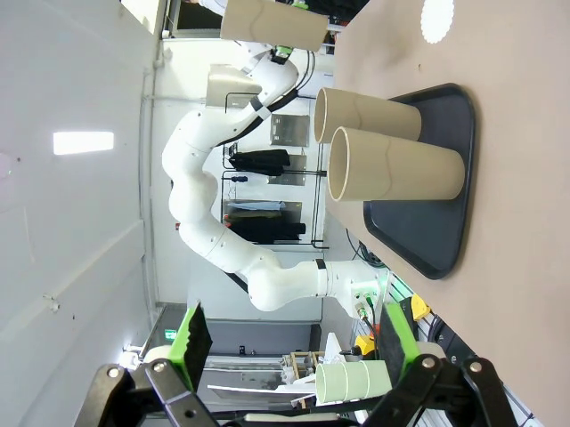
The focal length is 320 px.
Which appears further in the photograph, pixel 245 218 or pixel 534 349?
pixel 245 218

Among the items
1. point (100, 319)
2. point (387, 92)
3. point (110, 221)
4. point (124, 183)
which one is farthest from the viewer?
point (124, 183)

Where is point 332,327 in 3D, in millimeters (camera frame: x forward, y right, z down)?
(4158, 575, 1429)

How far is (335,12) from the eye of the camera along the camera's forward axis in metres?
2.071

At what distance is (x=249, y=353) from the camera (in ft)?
15.514

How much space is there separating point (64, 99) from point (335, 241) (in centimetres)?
335.2

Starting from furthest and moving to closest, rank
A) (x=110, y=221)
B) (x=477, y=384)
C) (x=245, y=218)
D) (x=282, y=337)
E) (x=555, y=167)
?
(x=282, y=337)
(x=245, y=218)
(x=110, y=221)
(x=555, y=167)
(x=477, y=384)

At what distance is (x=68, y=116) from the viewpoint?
2146mm

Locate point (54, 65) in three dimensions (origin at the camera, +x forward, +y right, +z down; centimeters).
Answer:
(179.6, -180.0, -119.7)

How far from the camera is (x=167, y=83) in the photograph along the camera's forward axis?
413.2 centimetres

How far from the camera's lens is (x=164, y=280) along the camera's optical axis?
443.9cm

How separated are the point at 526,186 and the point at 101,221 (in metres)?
3.445

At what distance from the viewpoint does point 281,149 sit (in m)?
4.375

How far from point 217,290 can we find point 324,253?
5.292 feet

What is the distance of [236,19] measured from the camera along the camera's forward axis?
1.372 ft

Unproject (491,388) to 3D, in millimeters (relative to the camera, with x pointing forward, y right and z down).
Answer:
(78, 63, 53)

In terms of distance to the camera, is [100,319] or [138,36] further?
[138,36]

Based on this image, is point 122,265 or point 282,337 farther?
point 282,337

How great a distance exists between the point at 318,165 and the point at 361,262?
11.778 feet

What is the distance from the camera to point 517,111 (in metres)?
0.257

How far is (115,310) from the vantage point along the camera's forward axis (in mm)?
3186

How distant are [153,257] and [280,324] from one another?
2.139 meters

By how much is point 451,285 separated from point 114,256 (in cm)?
354.3
